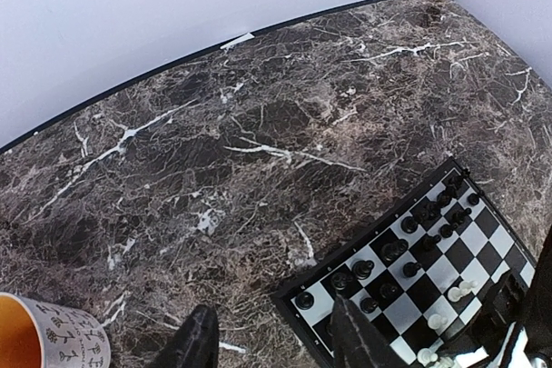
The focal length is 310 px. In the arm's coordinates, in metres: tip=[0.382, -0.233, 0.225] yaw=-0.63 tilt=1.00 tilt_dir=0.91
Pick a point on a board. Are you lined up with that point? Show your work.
Board: pixel (482, 249)
Spot straight below the gripper: (265, 326)
Gap right in the image: about 0.249 m
Gap up in the image: about 0.056 m
Image right, in the arm's axes = (cos(yaw), sin(yaw)) = (cos(-0.63), sin(-0.63)) = (0.808, -0.589)
Image up, in the arm's axes = (-sin(yaw), cos(yaw)) = (0.589, 0.808)
Move = gap right * image right + gap up * image up = 0.249 * (0.808, -0.589) + 0.056 * (0.589, 0.808) = (0.234, -0.101) m
New position = tip + move = (0.382, -0.233) + (0.234, -0.101) = (0.616, -0.334) m
Distance to move = sqrt(0.234^2 + (-0.101)^2) = 0.255 m
Lined up (within 0.02 m)? 0.255 >= 0.02, so no
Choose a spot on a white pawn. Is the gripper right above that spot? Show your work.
White pawn: pixel (436, 322)
Spot straight below the gripper: (265, 326)
Gap right in the image: about 0.168 m
Gap up in the image: about -0.013 m
Image right, in the arm's axes = (cos(yaw), sin(yaw)) = (cos(-0.63), sin(-0.63)) = (0.808, -0.589)
Image up, in the arm's axes = (-sin(yaw), cos(yaw)) = (0.589, 0.808)
Move = gap right * image right + gap up * image up = 0.168 * (0.808, -0.589) + (-0.013) * (0.589, 0.808) = (0.128, -0.109) m
New position = tip + move = (0.382, -0.233) + (0.128, -0.109) = (0.510, -0.342) m
Distance to move = sqrt(0.128^2 + (-0.109)^2) = 0.168 m
Lined up (within 0.02 m)? 0.168 >= 0.02, so no
